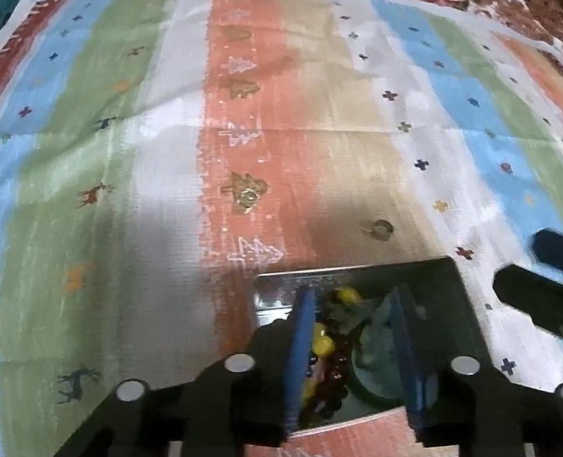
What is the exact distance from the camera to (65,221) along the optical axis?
27.8cm

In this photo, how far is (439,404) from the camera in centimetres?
6.8

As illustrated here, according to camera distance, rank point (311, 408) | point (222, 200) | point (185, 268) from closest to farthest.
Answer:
point (311, 408)
point (185, 268)
point (222, 200)

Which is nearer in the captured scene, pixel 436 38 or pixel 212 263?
pixel 212 263

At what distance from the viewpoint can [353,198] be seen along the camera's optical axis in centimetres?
33.7

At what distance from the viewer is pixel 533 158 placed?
0.421 meters

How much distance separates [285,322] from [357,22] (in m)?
0.598

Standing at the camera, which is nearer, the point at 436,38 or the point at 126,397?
the point at 126,397

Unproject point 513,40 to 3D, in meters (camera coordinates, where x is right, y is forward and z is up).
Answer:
(0.562, 0.686, 0.478)

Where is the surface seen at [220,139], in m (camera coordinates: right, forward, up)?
(-0.062, 0.353, 0.087)

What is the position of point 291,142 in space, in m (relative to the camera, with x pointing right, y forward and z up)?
(0.009, 0.361, 0.086)

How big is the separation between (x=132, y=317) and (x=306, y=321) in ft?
0.602

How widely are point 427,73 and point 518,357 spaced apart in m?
0.420

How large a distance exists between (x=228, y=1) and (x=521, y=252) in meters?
0.563

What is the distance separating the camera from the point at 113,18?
462 mm

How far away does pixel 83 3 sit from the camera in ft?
1.595

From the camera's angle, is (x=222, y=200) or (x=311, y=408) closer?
(x=311, y=408)

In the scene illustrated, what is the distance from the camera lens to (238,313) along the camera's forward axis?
0.261 meters

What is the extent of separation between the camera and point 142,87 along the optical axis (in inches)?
14.85

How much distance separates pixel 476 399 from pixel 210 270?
23.4cm

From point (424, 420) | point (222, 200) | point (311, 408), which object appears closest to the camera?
point (424, 420)

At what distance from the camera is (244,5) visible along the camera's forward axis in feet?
1.678

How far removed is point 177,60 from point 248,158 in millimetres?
190
